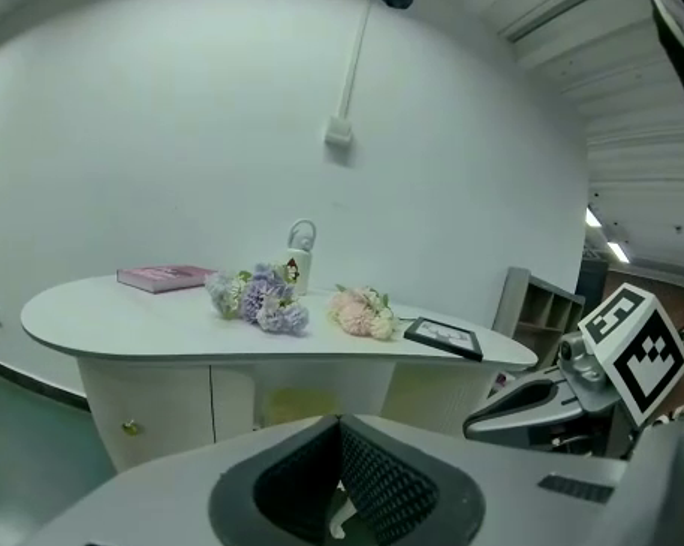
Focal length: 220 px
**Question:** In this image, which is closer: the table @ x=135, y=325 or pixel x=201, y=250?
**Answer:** the table @ x=135, y=325

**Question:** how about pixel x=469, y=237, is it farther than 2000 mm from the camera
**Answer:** no

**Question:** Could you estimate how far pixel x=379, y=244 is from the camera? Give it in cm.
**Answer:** 86.9 cm

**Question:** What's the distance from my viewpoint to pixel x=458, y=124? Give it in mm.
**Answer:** 897 mm

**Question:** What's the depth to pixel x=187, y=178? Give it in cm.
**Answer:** 69.4 cm

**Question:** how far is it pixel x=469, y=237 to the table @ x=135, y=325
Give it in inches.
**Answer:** 45.2 in

